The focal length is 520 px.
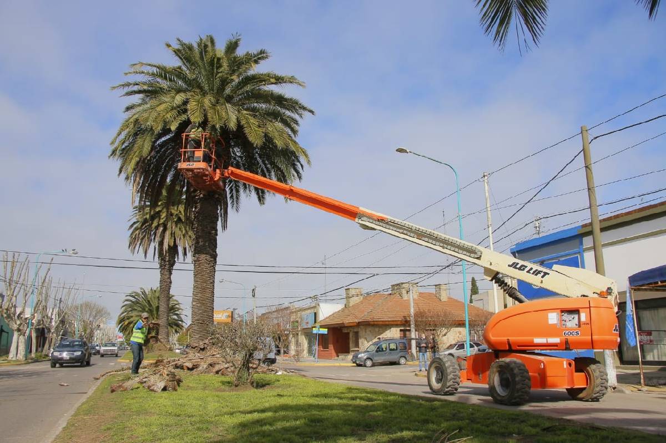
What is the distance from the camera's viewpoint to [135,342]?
48.7 ft

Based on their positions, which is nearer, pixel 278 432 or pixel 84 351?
pixel 278 432

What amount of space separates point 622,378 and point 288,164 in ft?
46.2

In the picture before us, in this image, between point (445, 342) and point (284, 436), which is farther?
point (445, 342)

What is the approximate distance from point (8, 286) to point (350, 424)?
43.3m

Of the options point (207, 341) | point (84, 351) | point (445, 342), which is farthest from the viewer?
point (445, 342)

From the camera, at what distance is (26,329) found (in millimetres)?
45125

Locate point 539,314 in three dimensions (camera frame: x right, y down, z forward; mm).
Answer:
(4456, 2015, 11250)

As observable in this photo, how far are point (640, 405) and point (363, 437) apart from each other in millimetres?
7196

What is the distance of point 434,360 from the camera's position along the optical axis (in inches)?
524

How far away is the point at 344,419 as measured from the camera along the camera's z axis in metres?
8.07

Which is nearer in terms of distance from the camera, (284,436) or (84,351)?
(284,436)

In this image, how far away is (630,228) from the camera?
19.0 m

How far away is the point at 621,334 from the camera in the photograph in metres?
20.3

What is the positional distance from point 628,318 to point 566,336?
4.66m

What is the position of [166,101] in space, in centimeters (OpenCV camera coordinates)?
(-590, -428, 1848)

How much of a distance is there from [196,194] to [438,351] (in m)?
18.8

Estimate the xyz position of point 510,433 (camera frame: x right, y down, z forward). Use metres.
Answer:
(2.40, 2.86, 7.02)

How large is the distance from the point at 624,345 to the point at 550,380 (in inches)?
449

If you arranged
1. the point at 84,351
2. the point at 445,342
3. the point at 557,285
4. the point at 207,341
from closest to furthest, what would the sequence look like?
the point at 557,285 → the point at 207,341 → the point at 84,351 → the point at 445,342

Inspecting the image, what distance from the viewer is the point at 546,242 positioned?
75.0 ft

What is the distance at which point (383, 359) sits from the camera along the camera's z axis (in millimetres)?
36344

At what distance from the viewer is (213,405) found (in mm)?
9898
